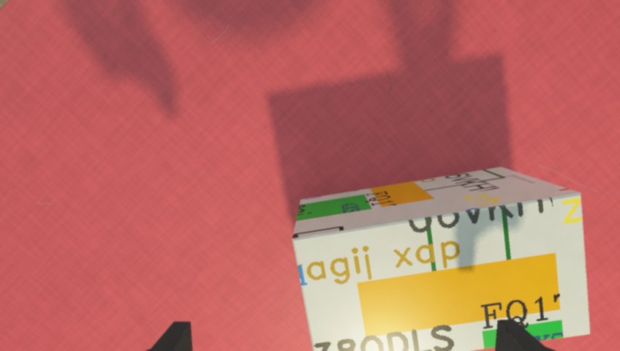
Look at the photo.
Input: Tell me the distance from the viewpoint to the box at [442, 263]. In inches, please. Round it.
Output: In camera coordinates, the box at [442, 263] has a depth of 7 in.
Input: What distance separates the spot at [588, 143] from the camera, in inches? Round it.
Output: The distance from the camera to the spot at [588, 143] is 9 in.
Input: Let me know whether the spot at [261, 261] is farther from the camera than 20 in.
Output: no
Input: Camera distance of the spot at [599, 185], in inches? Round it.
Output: The estimated depth of the spot at [599, 185] from the camera is 9 in.
